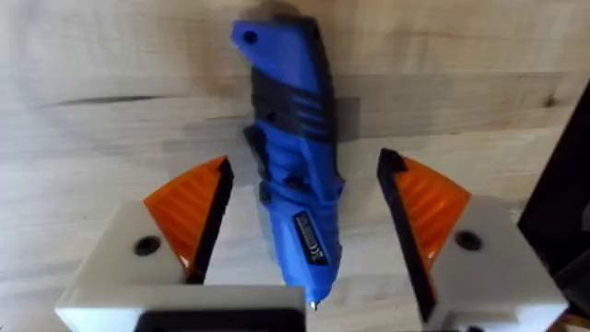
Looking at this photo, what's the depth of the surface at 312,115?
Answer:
17.8 centimetres
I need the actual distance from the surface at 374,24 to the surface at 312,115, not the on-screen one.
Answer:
8.3 centimetres
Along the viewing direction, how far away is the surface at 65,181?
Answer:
21.1 centimetres
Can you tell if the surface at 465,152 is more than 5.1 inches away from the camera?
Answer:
Yes
